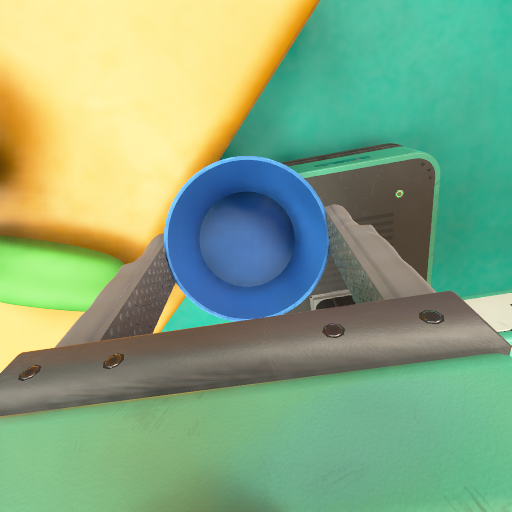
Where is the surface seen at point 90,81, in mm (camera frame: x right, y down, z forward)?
(-112, -118, 210)

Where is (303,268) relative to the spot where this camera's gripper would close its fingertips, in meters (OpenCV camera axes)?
(0.035, 0.019, 0.018)

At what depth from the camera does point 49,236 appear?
0.26 m

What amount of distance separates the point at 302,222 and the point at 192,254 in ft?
0.26

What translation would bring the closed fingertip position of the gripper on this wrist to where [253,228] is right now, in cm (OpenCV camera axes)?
(0.2, -1.1, 6.3)

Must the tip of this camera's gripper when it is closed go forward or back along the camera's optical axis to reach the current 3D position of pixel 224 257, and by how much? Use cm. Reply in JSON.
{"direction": "forward", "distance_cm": 6.4}

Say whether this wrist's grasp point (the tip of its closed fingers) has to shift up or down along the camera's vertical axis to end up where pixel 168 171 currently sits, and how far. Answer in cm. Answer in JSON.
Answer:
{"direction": "up", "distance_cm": 5.4}

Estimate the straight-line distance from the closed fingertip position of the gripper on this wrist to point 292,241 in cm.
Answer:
7.3

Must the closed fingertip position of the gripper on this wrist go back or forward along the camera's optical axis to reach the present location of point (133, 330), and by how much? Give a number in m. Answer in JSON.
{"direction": "back", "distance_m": 0.064}

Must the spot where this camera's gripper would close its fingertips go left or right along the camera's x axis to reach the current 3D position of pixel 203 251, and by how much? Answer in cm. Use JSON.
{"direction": "left", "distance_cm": 3.8}

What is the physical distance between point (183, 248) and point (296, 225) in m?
0.09

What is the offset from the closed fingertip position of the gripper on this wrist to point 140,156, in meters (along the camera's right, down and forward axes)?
(-0.082, -0.064, 0.047)

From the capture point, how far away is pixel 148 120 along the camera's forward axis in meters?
0.22

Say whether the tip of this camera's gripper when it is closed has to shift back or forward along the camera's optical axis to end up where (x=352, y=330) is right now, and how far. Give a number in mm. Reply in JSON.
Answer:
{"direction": "back", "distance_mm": 119}

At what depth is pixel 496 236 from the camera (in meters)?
1.13

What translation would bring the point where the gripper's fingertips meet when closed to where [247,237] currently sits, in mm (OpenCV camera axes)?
(-3, -4, 64)

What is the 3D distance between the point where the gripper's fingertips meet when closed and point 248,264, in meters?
0.07

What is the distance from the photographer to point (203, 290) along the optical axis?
19.3 cm

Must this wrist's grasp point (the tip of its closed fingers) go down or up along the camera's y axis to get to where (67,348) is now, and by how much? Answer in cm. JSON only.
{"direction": "down", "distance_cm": 3.4}

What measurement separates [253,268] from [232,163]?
0.333ft
